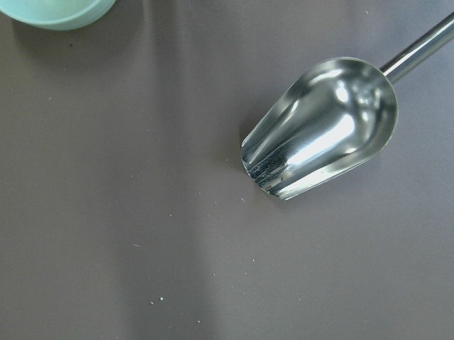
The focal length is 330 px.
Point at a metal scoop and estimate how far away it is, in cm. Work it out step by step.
Pixel: (319, 127)
Edge pixels: (333, 58), (379, 150)
Span in the image = √((379 − 333)² + (150 − 58)²) = 103 px
Real span ≈ 9.3 cm
Depth = focal length × real span ÷ span in the image = 330 × 9.3 ÷ 103 = 29.8 cm
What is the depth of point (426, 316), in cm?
33.0
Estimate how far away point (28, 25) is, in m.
0.334
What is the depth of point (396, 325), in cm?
33.1
